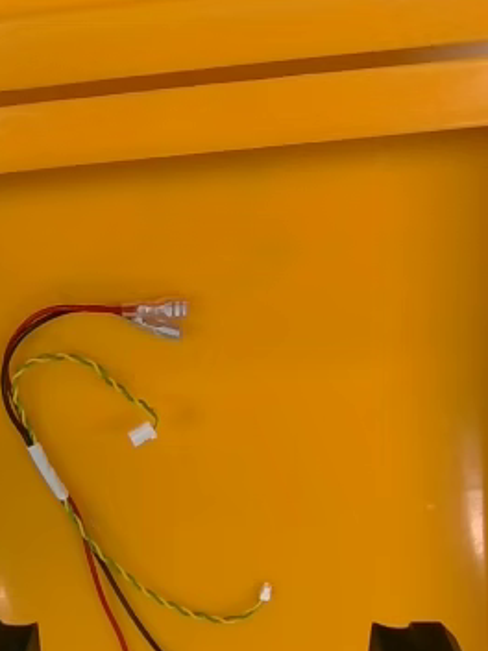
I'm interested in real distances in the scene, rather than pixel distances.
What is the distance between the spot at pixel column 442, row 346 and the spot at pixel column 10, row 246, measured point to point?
149 millimetres
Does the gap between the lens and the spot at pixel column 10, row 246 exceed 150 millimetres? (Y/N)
Y
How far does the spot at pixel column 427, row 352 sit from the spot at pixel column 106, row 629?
168 millimetres
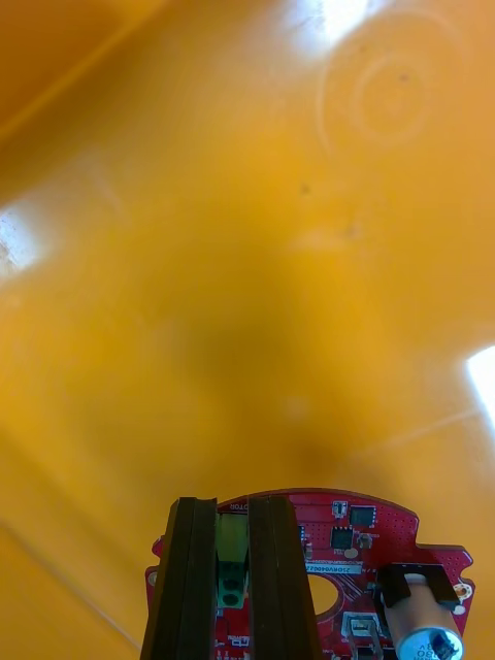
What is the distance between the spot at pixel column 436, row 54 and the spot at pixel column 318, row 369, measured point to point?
90 millimetres
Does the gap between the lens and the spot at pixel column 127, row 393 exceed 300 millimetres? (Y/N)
N
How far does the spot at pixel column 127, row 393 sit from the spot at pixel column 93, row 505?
61 millimetres
